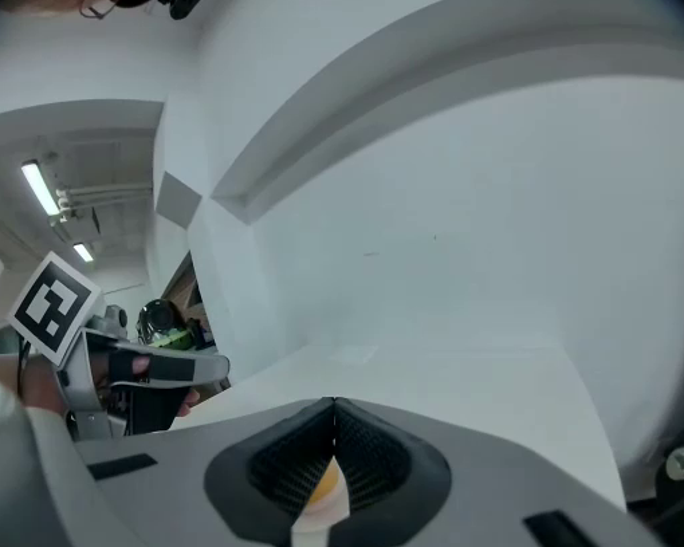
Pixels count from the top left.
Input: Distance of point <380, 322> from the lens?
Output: 572 mm
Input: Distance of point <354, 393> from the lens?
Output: 387 mm
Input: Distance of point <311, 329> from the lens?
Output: 757 mm
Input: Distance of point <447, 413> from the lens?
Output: 262 mm
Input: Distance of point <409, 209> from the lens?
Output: 477 mm
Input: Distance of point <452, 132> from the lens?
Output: 384 mm
